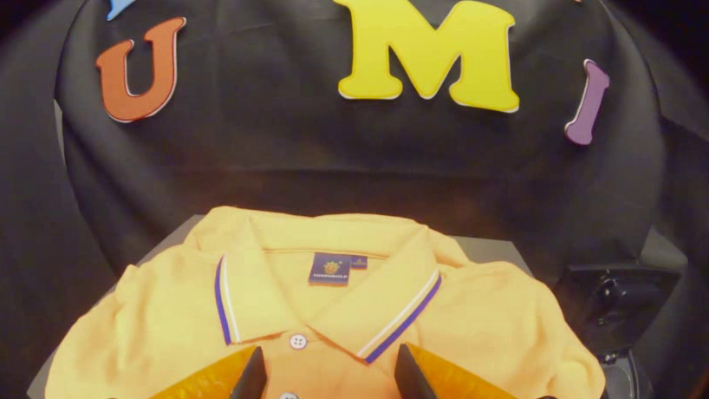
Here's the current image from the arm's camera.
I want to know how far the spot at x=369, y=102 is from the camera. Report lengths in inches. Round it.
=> The camera is 21in from the spot at x=369, y=102.
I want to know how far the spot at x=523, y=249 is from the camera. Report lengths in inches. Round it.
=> The camera is 28in from the spot at x=523, y=249.
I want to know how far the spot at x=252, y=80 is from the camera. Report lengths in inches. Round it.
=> The camera is 19in from the spot at x=252, y=80.
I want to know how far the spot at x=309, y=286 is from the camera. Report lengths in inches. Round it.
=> The camera is 7in from the spot at x=309, y=286.
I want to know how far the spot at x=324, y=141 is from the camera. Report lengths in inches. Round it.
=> The camera is 22in from the spot at x=324, y=141.
